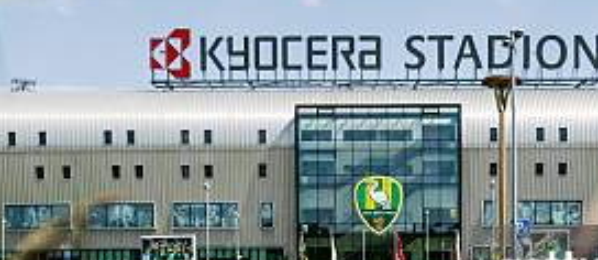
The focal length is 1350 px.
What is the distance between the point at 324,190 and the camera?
74238 millimetres

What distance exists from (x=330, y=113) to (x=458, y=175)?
7801 mm

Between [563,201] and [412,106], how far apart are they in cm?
988

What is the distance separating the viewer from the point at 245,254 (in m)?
74.6

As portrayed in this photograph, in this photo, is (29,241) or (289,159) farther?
(289,159)

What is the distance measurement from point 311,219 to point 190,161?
743 cm

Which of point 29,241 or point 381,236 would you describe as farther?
point 381,236

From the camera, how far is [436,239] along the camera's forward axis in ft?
241

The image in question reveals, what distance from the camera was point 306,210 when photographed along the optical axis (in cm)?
7447

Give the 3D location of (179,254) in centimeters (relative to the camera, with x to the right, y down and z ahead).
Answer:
(-634, 658, 7124)

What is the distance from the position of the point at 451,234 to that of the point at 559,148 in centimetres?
760

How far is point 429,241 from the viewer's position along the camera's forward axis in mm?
73327

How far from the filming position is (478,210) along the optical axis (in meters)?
73.9

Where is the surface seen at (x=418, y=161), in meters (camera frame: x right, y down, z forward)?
(6.58, 1.75, 73.68)

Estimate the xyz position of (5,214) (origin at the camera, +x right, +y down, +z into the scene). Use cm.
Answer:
(-1623, 470, 7496)

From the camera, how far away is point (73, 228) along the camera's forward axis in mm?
1660

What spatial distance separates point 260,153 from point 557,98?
17095 millimetres

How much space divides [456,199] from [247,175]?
38.3ft

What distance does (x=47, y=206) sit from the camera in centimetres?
7509

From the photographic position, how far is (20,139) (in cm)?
7569
